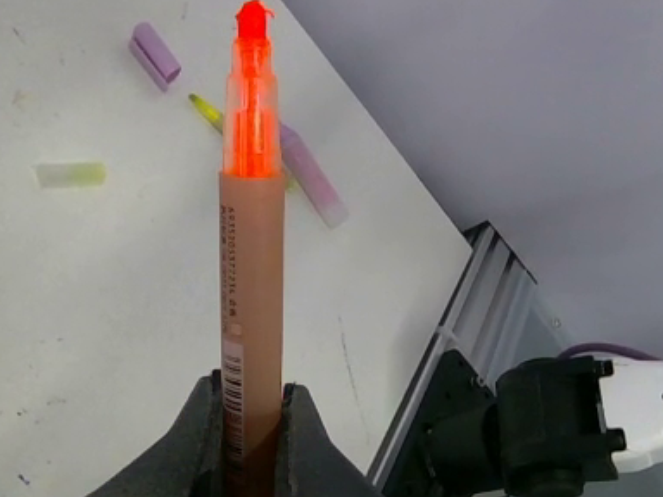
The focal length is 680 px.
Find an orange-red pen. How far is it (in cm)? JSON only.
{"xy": [251, 183], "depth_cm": 10.7}
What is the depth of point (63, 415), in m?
0.358
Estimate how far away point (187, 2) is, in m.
0.525
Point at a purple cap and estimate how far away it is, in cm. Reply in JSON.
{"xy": [151, 52], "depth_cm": 46.4}
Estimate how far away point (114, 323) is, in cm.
39.5
